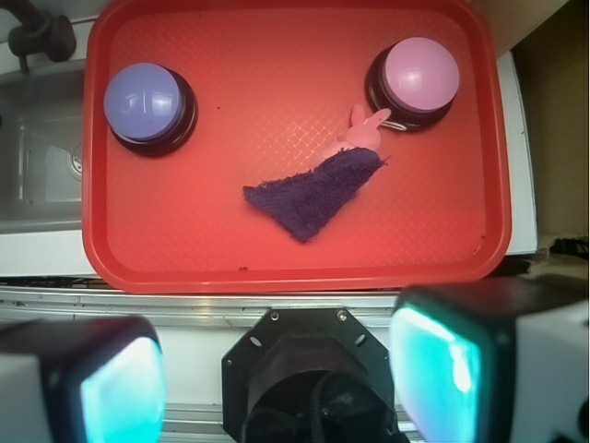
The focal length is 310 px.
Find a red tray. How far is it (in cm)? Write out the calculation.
Position in the image: (277, 249)
Opposite edges: (84, 146), (505, 146)
Size in the image = 505 - 84 = 421 px
Actual size ≈ 41.9 cm
Depth = focal length · actual size / size in the image = 310 · 41.9 / 421 = 30.9 cm
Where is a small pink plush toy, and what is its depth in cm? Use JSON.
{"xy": [364, 127], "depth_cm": 29.0}
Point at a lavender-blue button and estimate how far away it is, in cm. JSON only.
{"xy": [143, 100], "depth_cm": 26.5}
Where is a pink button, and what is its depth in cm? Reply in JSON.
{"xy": [421, 76], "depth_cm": 27.3}
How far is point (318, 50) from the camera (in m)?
0.305
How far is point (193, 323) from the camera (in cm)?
30.0
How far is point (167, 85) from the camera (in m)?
0.267
